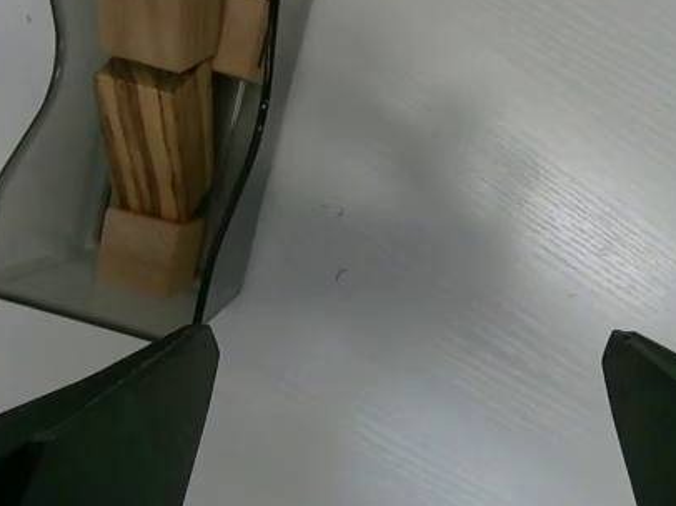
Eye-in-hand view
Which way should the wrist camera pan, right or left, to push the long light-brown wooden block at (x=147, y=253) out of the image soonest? Right
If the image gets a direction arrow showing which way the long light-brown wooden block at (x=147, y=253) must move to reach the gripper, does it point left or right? Right
